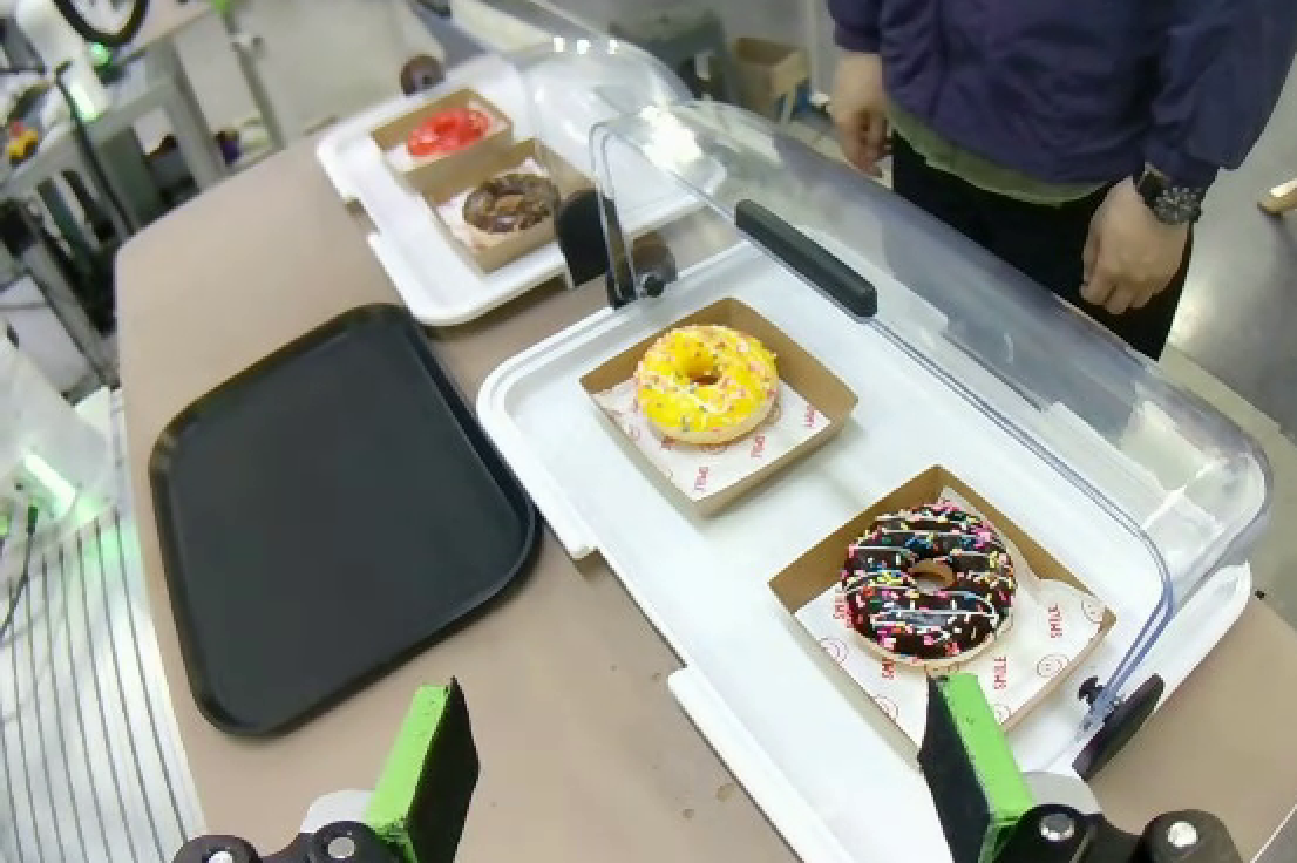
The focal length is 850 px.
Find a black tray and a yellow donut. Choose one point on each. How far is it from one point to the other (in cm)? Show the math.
Black tray: at (341, 517), depth ≈ 58.6 cm
Yellow donut: at (707, 378), depth ≈ 58.4 cm
Difference across the image ≈ 29.0 cm
Depth difference = 58.6 − 58.4 = 0.2 cm
Distance = √(difference across the image² + depth difference²) = √(29.0² + 0.2²) = 29.0 cm
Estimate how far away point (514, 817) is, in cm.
44.5
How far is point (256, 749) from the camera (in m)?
0.47
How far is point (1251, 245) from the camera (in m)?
1.80
